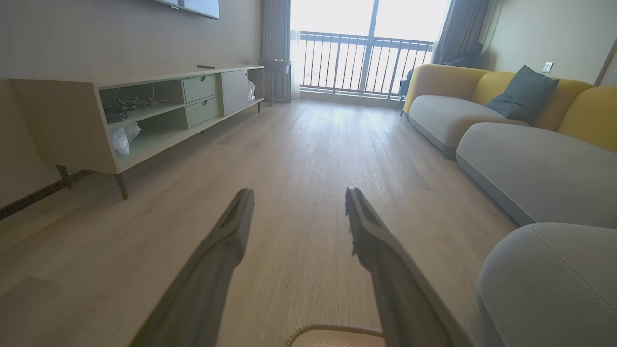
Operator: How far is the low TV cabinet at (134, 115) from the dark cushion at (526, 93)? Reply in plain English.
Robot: Taking depth into account, the low TV cabinet at (134, 115) and the dark cushion at (526, 93) are 2.31 m apart.
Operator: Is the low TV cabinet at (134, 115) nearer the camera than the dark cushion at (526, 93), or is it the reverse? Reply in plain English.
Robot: Comparing how far the low TV cabinet at (134, 115) and the dark cushion at (526, 93) are from the camera, the nearer is the low TV cabinet.
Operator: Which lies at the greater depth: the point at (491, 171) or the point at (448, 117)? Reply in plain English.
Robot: Given the point at (491, 171) and the point at (448, 117), the farther one from the lens is the point at (448, 117).
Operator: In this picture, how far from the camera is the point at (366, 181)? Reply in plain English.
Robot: From the lens, the point at (366, 181) is about 1.36 m away.
